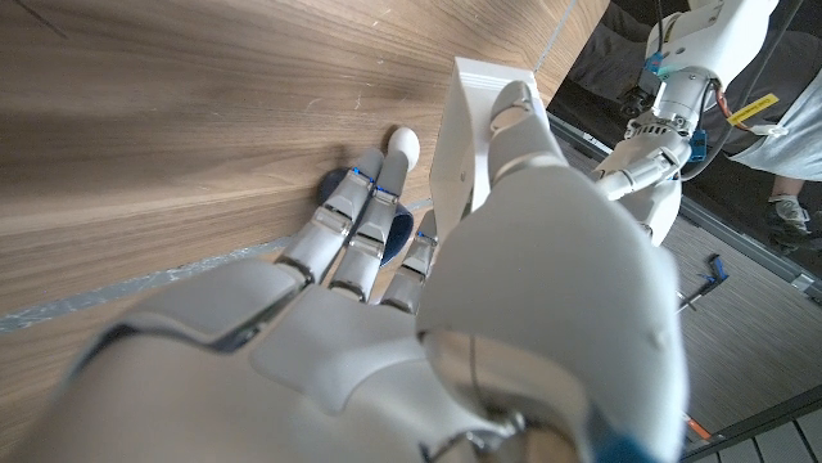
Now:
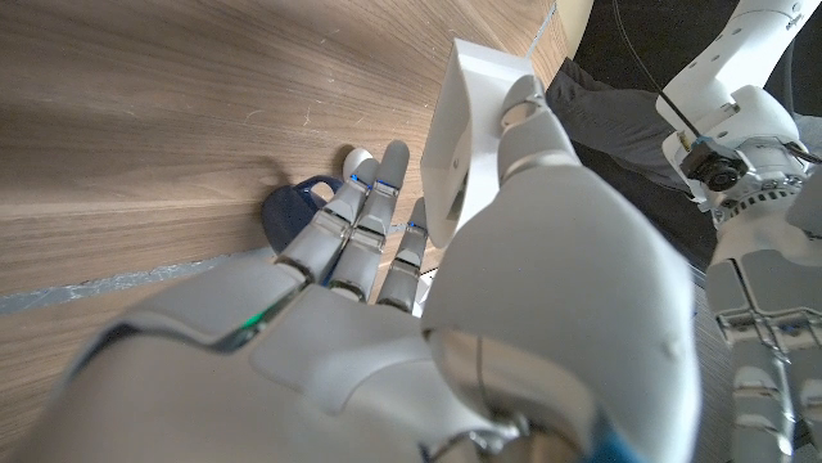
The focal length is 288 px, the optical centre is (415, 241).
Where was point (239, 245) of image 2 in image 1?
[297, 227]
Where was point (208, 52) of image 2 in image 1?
[278, 47]
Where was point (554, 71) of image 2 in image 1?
[593, 24]
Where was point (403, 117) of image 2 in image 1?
[443, 91]
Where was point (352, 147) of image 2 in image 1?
[396, 126]
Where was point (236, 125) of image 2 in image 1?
[299, 115]
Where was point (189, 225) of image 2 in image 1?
[259, 211]
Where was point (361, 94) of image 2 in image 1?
[406, 72]
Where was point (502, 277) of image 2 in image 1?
moved
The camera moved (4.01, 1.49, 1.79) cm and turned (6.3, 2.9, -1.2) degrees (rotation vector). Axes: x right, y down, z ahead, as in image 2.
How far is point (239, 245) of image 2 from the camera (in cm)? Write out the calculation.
Match in image 1: (297, 227)
Lens distortion: small
Without the rotation = (297, 227) rotated by (-6.3, -2.9, 1.2) degrees = (280, 256)
Shift in x = 280 - 239 = 41 px
Pixels from centre = 280 - 415 = -135 px
Depth = (focal length * move right - pixels from centre * move ahead) / shift = (288 * 4.01 - (-135) * 1.79) / 41 = (1154.88 - (-241.65)) / 41 = 1396.53 / 41 = 34.1 cm
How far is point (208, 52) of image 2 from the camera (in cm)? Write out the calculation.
Match in image 1: (278, 47)
Lens distortion: small, but non-square pixels can throw off triangulation
Depth by eye ~ 22.1 cm
